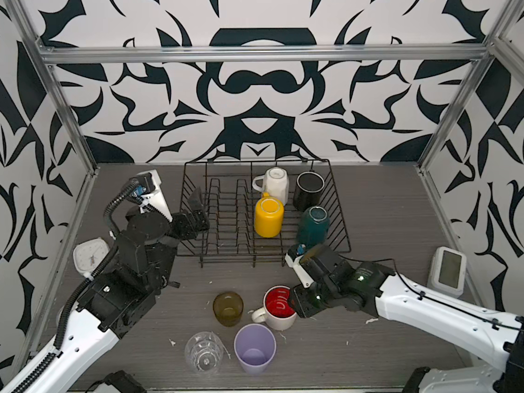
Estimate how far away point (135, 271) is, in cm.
49.7
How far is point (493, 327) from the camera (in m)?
0.46
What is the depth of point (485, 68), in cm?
96.9
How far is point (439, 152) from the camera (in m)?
1.20
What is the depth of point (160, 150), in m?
1.24
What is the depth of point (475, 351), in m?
0.47
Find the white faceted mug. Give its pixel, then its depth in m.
(275, 180), 1.012 m
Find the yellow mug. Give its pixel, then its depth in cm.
(269, 210), 95.8 cm
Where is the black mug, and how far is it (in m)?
(310, 185), 1.018 m
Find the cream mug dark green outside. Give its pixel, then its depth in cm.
(315, 219), 92.1 cm
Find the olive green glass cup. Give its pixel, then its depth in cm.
(228, 307), 89.5 cm
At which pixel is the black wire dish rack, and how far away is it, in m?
(265, 207), 0.960 m
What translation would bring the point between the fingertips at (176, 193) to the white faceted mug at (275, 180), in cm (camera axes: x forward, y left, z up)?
31.8, -22.6, 4.5
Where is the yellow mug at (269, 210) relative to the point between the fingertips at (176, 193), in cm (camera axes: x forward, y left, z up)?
26.4, -20.3, -4.0
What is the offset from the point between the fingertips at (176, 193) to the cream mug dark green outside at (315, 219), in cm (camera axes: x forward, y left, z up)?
22.7, -32.1, -6.4
